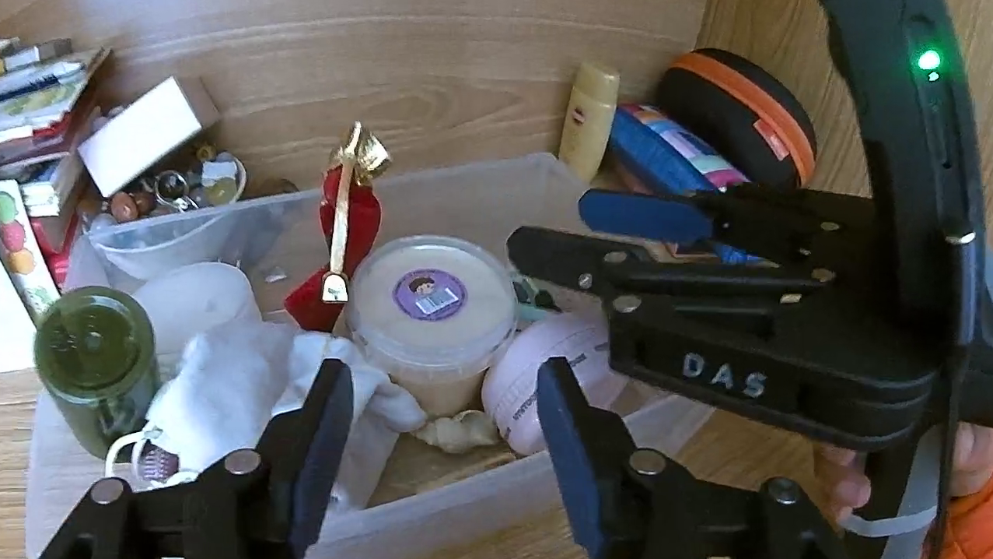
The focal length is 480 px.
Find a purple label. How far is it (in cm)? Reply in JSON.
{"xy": [431, 304], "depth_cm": 18.4}
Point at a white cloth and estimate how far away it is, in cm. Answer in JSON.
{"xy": [237, 376], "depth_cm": 12.1}
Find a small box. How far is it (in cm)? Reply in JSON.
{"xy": [144, 130], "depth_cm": 21.1}
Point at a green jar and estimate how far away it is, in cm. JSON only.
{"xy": [92, 360], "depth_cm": 10.4}
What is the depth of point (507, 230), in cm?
28.8
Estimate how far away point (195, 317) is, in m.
0.174
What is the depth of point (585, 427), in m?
0.087
